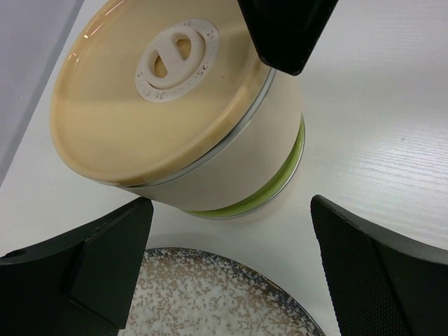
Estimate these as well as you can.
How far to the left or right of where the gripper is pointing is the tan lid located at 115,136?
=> 4.9 centimeters left
